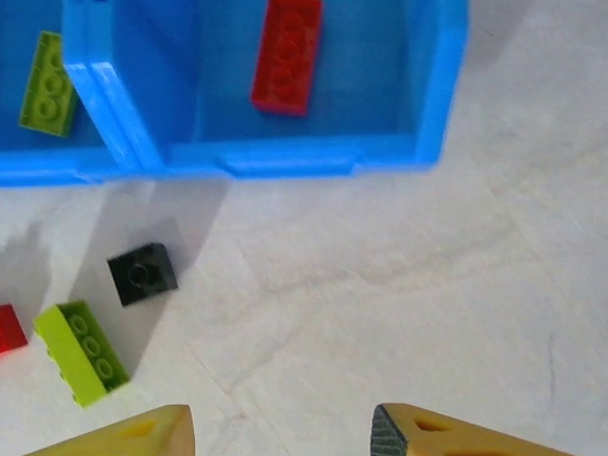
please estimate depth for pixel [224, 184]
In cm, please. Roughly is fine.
Maybe 30 centimeters.
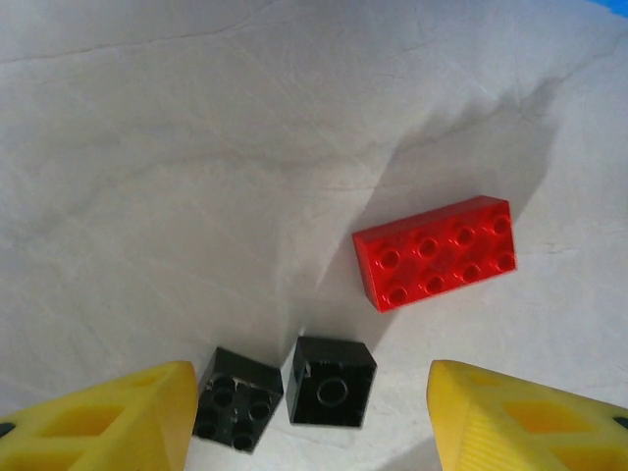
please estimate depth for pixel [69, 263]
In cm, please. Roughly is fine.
Maybe 15 centimeters.
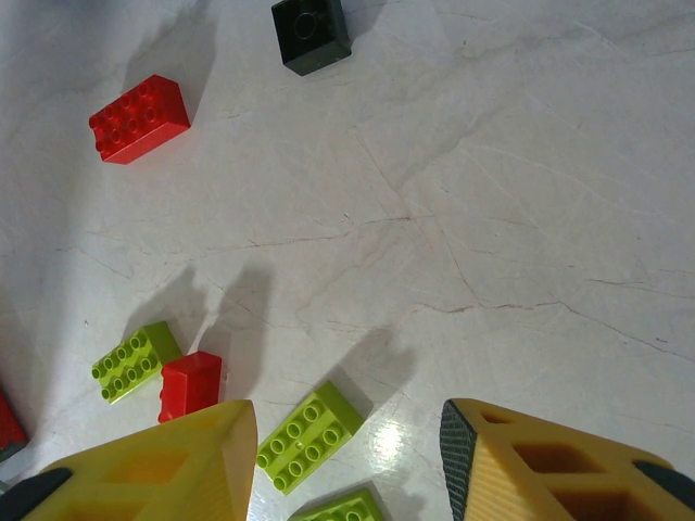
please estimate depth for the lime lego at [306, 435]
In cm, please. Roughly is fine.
Maybe 24 centimeters.
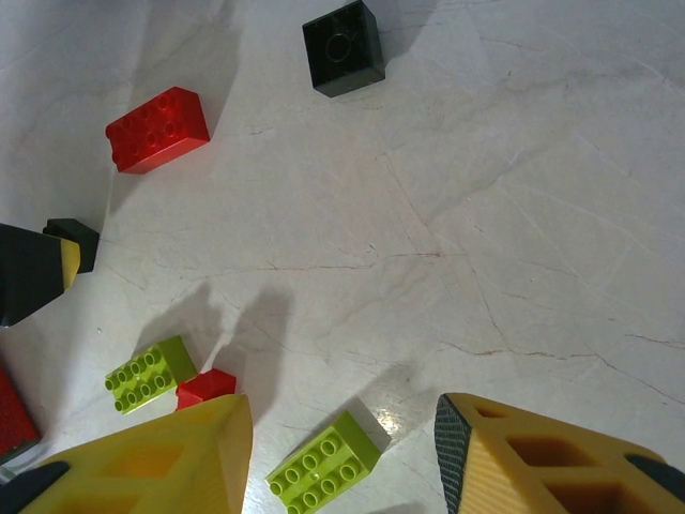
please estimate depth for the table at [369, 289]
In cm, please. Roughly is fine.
Maybe 23 centimeters.
